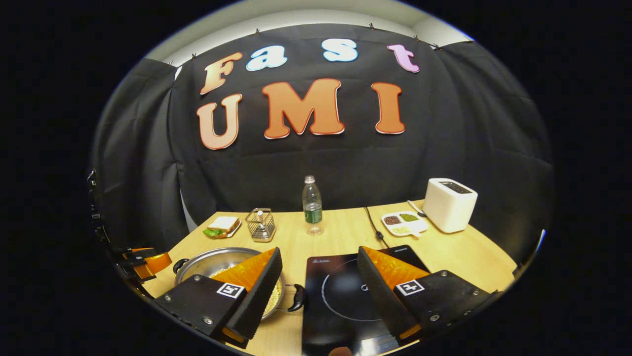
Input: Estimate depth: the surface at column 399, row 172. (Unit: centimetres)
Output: 76.1
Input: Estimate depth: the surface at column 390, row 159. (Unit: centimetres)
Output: 74.2
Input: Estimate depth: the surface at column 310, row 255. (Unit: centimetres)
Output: 43.0
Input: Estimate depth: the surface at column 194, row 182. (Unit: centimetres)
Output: 78.4
